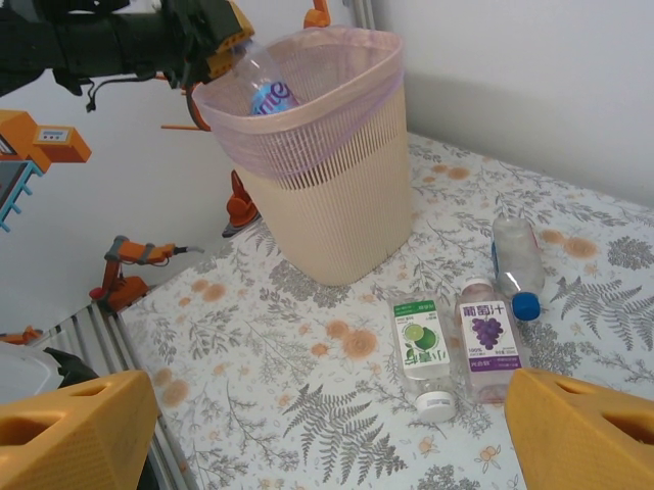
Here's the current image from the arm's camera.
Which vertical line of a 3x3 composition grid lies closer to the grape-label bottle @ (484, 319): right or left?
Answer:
right
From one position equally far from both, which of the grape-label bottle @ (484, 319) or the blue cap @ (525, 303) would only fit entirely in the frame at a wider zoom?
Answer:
the grape-label bottle
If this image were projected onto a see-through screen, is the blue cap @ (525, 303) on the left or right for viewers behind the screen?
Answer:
left
